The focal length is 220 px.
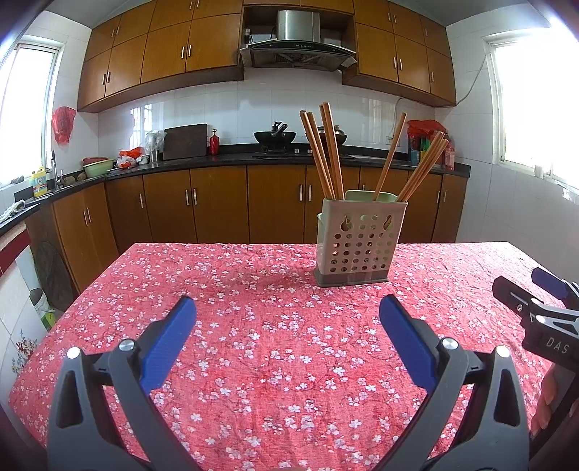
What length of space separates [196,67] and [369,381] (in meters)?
1.881

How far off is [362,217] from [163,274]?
1.162 ft

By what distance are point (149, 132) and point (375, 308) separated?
2108mm

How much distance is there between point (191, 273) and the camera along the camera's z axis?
0.373 metres

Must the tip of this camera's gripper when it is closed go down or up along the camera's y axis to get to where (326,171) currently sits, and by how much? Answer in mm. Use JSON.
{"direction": "up", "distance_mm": 117}

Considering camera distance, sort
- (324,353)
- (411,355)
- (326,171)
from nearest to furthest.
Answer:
1. (411,355)
2. (324,353)
3. (326,171)

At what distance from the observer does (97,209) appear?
3.880ft

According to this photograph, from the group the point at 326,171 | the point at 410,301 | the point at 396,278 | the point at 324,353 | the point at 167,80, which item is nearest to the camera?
the point at 324,353

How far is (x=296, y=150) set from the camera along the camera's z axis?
5.030ft

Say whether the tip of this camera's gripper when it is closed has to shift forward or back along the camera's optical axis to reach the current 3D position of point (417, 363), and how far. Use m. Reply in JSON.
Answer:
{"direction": "back", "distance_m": 0.065}

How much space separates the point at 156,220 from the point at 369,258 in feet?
5.013

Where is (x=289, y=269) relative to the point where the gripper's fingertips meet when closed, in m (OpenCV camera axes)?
(0.001, 0.023, 0.269)

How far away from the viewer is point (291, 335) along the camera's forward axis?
0.255 metres

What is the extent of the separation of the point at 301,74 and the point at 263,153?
2.903ft

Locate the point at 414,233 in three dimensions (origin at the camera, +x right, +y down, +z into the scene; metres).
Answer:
(1.058, -0.024, 1.669)

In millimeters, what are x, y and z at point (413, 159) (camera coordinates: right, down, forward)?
(1186, -729, 1791)

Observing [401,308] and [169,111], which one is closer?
[401,308]

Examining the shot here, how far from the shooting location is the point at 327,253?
33.0 cm

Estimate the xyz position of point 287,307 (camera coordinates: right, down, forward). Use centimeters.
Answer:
(-0.2, 10.0, 30.4)

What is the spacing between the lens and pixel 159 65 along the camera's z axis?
1.119 metres

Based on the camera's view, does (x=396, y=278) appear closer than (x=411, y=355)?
No

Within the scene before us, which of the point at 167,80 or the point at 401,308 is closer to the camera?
the point at 401,308

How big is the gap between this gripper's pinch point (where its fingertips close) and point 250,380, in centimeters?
13.3

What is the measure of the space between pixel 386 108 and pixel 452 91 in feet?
2.556

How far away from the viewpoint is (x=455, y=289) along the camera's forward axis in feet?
1.060

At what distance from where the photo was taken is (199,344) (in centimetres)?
23.0

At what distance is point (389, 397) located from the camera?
0.538 ft
